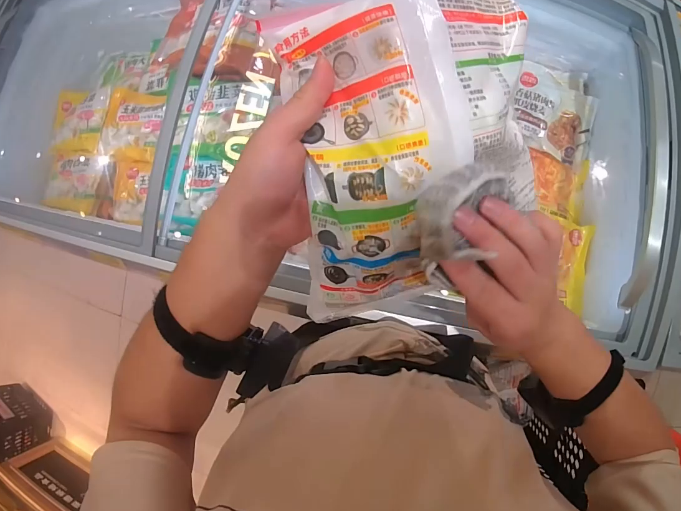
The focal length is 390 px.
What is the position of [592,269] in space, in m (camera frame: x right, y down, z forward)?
(0.504, 0.026, 0.649)

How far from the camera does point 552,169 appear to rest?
0.769m

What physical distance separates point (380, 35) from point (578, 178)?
0.769m

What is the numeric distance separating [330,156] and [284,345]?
15.3cm

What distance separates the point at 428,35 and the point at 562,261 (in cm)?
67.0

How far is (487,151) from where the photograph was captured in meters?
0.224

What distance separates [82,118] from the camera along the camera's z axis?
792 millimetres

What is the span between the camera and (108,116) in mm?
809

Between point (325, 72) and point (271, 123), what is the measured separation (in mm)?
46

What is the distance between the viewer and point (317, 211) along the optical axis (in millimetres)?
253

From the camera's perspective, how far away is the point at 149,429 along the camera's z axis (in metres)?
0.265

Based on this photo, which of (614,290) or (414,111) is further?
(614,290)

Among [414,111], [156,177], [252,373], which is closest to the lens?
[414,111]

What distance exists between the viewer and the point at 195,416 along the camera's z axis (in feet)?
0.969

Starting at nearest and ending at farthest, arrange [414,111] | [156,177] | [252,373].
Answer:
[414,111]
[252,373]
[156,177]

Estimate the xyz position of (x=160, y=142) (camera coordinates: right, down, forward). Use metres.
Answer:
(-0.279, -0.176, 0.533)

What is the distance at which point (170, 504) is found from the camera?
7.98 inches

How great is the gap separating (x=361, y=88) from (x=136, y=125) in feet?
2.725

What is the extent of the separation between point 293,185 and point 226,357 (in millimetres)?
141

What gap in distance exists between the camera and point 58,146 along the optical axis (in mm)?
789

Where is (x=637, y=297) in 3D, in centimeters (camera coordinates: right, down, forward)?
(46.3, 6.2, 46.6)

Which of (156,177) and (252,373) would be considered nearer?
(252,373)
